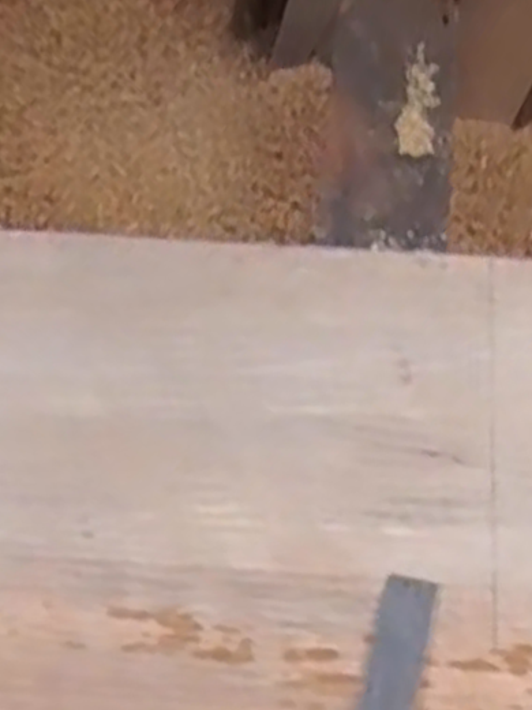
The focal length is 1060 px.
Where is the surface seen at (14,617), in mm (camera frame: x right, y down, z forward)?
(-133, 139, 573)

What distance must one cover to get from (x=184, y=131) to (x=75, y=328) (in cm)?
44.8

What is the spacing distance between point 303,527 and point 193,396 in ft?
0.324

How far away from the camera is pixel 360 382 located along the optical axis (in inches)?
24.39

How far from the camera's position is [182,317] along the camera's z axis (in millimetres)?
635

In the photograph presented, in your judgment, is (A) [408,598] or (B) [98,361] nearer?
(A) [408,598]

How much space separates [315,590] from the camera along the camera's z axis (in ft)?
1.873

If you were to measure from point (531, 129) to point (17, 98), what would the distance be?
0.497 m

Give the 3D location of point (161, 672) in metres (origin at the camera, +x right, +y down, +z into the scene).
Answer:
(-0.054, 0.163, 0.557)

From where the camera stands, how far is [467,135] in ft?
3.256

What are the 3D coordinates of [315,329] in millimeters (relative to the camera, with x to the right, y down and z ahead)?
(30, -15, 633)

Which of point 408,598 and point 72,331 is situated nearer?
point 408,598

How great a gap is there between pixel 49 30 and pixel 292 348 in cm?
53.1

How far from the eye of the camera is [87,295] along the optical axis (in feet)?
2.117

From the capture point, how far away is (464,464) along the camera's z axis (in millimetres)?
592

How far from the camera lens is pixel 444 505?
583 mm

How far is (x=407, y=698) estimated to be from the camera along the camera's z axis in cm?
54.5

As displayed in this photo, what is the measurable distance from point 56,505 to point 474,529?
22.9 cm

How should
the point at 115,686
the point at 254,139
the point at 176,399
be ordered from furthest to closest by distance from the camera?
the point at 254,139 > the point at 176,399 > the point at 115,686

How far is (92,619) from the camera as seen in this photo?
569 mm

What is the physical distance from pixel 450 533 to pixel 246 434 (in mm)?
126

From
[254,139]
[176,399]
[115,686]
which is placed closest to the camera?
[115,686]

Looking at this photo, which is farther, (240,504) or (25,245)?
(25,245)
